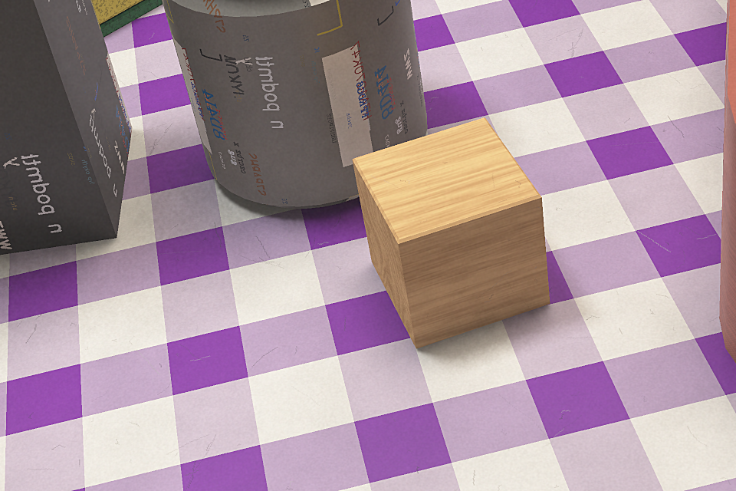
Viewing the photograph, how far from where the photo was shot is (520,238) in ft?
1.31

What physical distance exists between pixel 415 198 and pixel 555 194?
0.08m

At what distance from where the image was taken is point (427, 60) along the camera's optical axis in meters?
0.53

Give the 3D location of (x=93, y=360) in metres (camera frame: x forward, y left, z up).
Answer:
(0.431, 0.088, -0.037)

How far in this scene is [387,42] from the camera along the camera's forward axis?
441mm

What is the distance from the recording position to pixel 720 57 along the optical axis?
507mm

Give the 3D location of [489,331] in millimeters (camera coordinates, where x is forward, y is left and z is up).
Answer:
(416, -37, -27)

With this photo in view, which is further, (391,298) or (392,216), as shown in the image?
(391,298)

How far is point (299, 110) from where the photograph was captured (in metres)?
0.44

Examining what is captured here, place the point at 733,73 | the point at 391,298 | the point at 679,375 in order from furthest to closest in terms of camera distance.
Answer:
the point at 391,298 > the point at 679,375 > the point at 733,73

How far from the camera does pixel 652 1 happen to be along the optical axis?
54.2 centimetres

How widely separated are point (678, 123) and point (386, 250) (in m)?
0.13

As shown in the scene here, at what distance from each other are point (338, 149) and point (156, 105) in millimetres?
116

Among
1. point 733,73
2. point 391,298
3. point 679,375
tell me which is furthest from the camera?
point 391,298

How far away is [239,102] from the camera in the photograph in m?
0.44

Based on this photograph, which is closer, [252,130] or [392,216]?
[392,216]

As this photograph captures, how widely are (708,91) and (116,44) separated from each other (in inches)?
9.81

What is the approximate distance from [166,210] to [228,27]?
0.09m

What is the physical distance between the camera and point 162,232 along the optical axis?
1.560 feet

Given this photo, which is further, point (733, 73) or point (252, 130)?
point (252, 130)

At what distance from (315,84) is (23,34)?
0.09 metres

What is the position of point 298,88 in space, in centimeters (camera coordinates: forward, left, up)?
(43.4, 2.2, 5.0)

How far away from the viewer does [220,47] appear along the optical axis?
1.406ft
